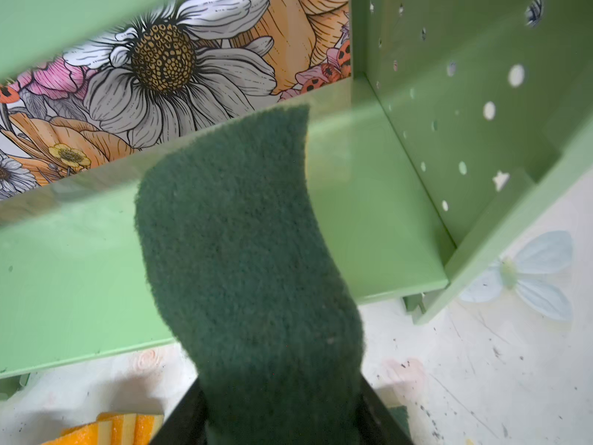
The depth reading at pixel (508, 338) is 9.0 inches.
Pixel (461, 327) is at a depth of 9.4 inches.
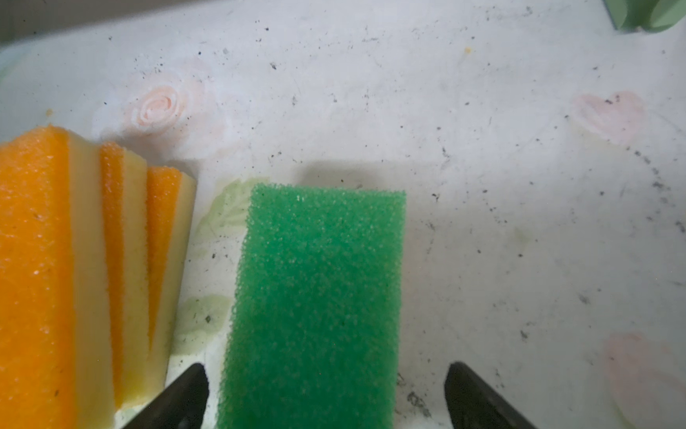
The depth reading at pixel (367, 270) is 4.1 inches.
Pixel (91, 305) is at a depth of 3.8 inches.
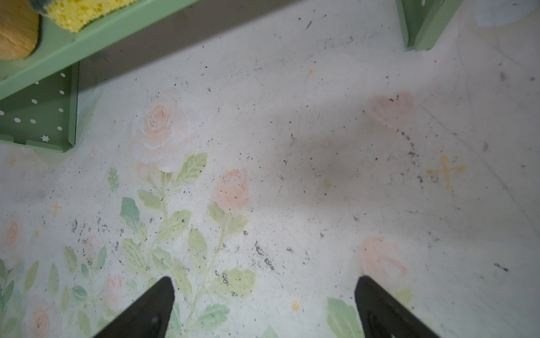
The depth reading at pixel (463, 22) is 6.4 inches.
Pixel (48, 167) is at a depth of 13.5 inches.
